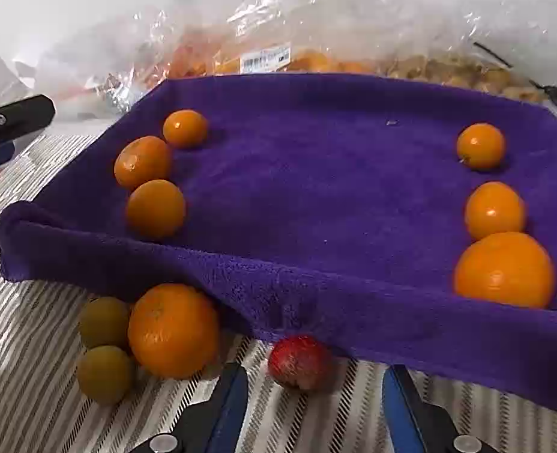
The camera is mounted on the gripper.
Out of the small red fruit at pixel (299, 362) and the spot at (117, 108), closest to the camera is the small red fruit at pixel (299, 362).
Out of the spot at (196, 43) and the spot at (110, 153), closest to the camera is the spot at (110, 153).
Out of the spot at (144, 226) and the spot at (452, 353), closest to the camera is the spot at (452, 353).
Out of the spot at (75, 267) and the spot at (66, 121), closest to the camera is the spot at (75, 267).
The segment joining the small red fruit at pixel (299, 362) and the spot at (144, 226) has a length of 5 inches.
